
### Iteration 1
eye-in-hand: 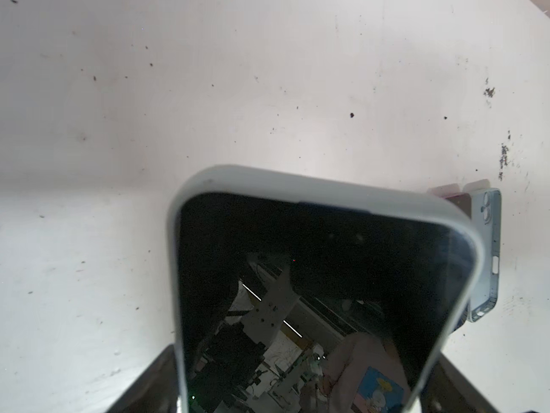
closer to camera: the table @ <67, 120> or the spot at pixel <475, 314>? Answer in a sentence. The table @ <67, 120> is closest.

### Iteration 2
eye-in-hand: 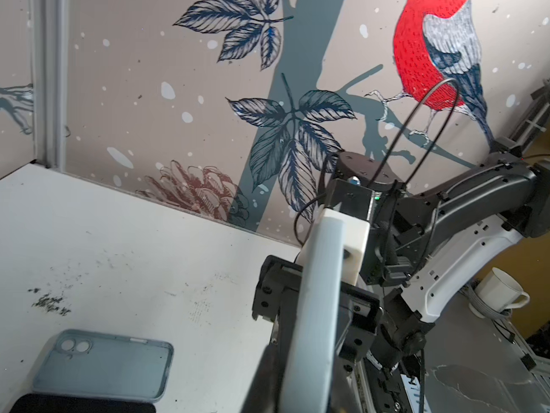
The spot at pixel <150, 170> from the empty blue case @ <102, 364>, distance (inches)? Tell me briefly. Looks like 16.7 in.
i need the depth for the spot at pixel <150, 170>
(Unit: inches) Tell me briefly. Roughly 28.5 in from the viewpoint.
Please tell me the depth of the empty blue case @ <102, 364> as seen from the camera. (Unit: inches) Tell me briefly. Close to 16.2 in.
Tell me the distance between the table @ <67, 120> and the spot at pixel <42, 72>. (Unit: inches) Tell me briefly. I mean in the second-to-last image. About 0.8 in, straight-line.
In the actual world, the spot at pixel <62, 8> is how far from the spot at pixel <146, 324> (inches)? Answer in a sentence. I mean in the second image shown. They're about 21.8 in apart.
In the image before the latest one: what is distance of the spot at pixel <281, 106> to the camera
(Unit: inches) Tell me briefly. Approximately 7.5 in.
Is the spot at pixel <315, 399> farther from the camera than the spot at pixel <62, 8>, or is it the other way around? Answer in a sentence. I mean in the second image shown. That's the spot at pixel <62, 8>.
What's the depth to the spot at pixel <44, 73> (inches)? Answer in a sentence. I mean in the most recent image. The spot at pixel <44, 73> sits about 23.5 in away.
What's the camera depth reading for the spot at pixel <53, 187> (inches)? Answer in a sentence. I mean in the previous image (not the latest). Its depth is about 5.3 in.
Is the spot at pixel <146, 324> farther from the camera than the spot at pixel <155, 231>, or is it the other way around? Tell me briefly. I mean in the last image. Looks like the spot at pixel <155, 231>.
